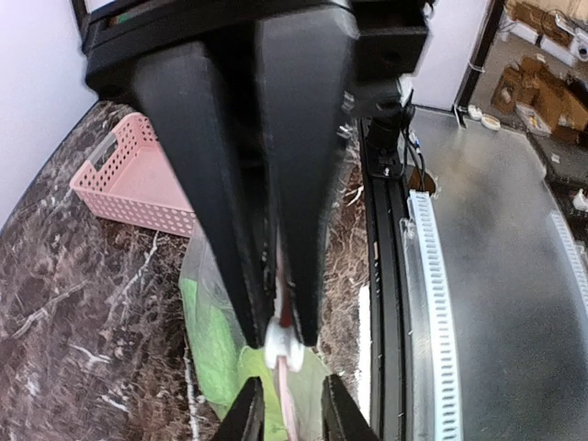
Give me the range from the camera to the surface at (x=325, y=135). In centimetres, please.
roughly 6.1 centimetres
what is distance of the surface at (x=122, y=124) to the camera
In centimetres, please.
roughly 52.7 centimetres
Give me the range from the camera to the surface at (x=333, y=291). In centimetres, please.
roughly 42.7 centimetres
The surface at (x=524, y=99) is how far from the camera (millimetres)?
roughly 2388 millimetres
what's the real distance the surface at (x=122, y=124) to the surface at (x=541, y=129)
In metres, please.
roughly 3.281 metres
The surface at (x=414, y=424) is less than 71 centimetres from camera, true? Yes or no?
yes
